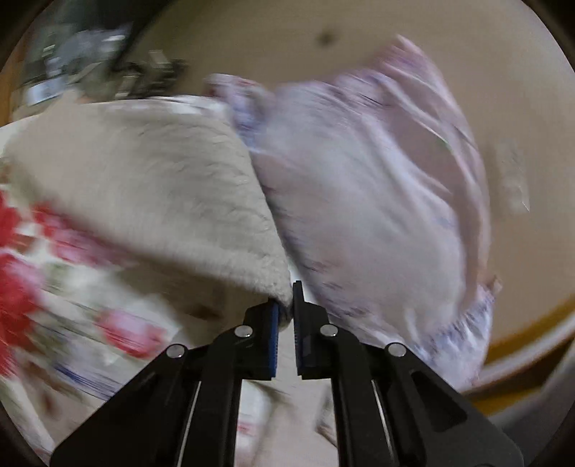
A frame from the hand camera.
The distance from the camera to the surface at column 356, row 293 is 30.1 cm.
The surface at column 424, row 114 lies at roughly 22.1 cm from the camera.
The surface at column 389, row 203 is at a depth of 24.6 cm.
The estimated distance from the surface at column 356, row 293 to the surface at column 390, row 69 is 35.0 cm.
The real-world distance between the surface at column 446, row 110 and the surface at column 259, row 165 is approximately 27.7 cm.
Comparing the surface at column 390, row 69 with the surface at column 446, row 110, the nearer to the camera is the surface at column 446, row 110.
The camera is separated from the surface at column 259, row 165 by 26.9 cm.
